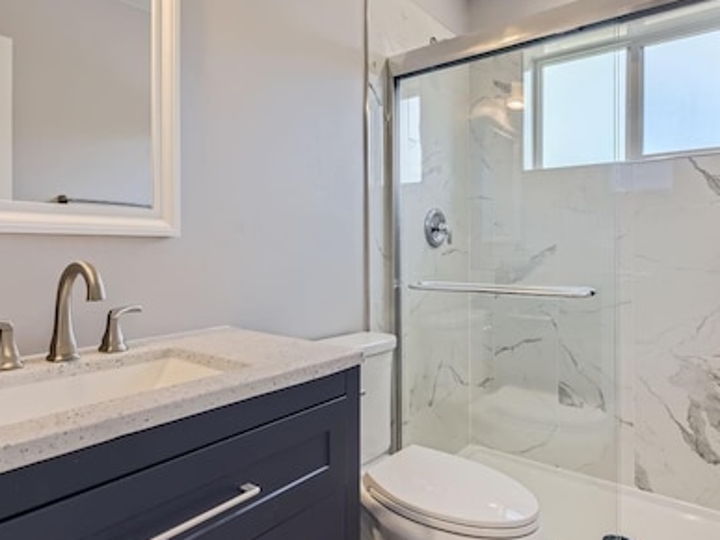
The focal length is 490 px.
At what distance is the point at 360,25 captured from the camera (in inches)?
72.8

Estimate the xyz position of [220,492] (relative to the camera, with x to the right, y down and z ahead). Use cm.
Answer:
(-22, 35, 79)

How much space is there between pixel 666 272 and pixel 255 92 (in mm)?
1822

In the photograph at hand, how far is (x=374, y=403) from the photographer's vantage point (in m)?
1.68

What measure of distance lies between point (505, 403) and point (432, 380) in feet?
1.25

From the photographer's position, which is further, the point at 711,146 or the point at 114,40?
the point at 711,146

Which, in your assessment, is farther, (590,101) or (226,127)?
(590,101)

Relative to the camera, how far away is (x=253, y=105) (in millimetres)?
1439

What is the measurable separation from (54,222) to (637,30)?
6.99 feet

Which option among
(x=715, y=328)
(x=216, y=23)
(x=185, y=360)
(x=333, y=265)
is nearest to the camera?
(x=185, y=360)

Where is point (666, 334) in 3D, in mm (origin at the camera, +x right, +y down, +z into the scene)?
(1277, 263, 2161)

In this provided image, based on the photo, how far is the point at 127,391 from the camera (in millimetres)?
1040

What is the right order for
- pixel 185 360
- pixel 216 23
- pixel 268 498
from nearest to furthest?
pixel 268 498 → pixel 185 360 → pixel 216 23

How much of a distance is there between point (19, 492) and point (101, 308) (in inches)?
24.1

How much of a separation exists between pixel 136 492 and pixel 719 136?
2367mm

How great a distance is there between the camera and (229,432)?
804mm

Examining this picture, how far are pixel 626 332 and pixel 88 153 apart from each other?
2.18 m

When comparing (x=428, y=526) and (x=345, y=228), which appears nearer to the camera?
(x=428, y=526)

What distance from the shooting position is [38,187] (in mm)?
1013

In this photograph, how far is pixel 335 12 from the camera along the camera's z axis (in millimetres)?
1734

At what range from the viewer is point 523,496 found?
1353 millimetres

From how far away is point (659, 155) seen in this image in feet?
7.03

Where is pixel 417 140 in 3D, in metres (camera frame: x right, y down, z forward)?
(0.24, -0.56, 2.14)
